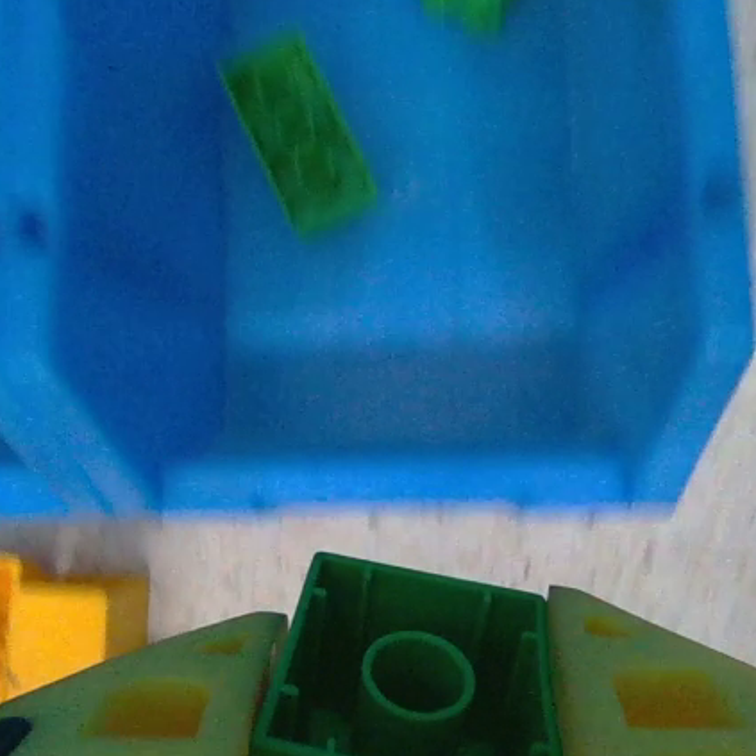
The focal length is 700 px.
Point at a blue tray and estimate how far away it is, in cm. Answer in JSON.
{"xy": [524, 333], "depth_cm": 24.4}
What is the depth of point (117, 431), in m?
0.17
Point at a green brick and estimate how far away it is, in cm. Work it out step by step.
Pixel: (433, 717)
Edges: (274, 677), (549, 677)
Size in pixels = 549 - 274 = 275 px
Physical size ≈ 2.7 cm
Distance from the camera = focal length * physical size / size in pixels = 700 * 2.7 / 275 = 6.9 cm
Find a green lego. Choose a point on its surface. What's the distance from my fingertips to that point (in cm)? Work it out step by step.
Where the fingertips would meet: at (404, 640), depth ≈ 9.3 cm
Green lego: at (310, 154), depth ≈ 23.7 cm
Ahead = object depth - fingertip depth = 23.7 - 9.3 = 14.4 cm
Right of the fingertips ≈ -3.0 cm
Down from the fingertips ≈ -11.1 cm
Distance = sqrt(ahead^2 + right^2 + down^2) = sqrt(14.4^2 + (-3.0)^2 + (-11.1)^2) = 18.4 cm
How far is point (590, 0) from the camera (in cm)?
21.5
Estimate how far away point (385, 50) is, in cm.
25.8
